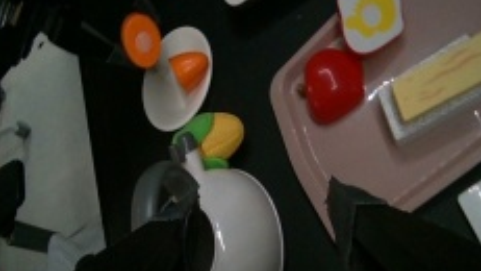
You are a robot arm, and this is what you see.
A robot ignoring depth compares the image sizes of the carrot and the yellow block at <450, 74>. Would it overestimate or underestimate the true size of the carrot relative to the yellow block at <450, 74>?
underestimate
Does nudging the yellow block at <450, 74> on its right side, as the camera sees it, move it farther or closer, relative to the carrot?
closer
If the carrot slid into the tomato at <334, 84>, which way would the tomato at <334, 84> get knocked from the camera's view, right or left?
right
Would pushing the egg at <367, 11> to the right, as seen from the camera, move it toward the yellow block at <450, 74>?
yes
